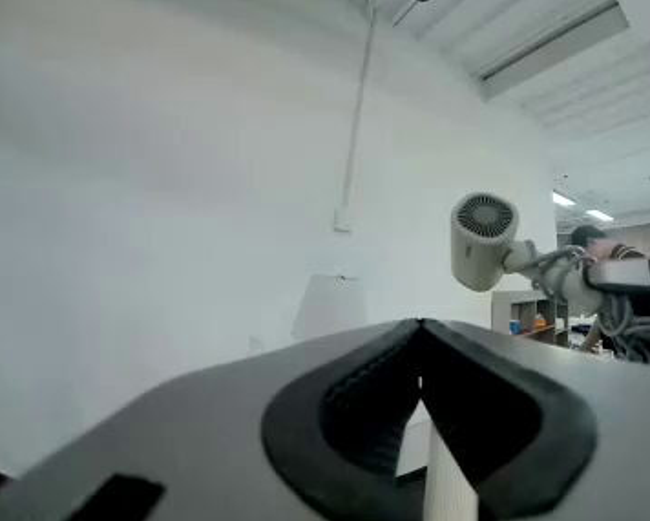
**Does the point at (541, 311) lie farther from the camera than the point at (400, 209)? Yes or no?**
yes

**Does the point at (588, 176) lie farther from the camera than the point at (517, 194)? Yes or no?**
yes

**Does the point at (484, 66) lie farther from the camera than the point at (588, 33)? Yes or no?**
yes

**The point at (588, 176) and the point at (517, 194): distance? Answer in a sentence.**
distance from the point at (588, 176) to the point at (517, 194) is roughly 2.33 m

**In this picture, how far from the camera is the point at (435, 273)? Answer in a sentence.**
Seen from the camera, the point at (435, 273) lies at a depth of 1.34 m.

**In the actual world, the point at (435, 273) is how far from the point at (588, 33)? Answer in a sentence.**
The direct distance between the point at (435, 273) and the point at (588, 33) works out to 1.69 m.

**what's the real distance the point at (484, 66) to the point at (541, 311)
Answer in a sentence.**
A string stretched from the point at (484, 66) to the point at (541, 311) would measure 1.85 m.

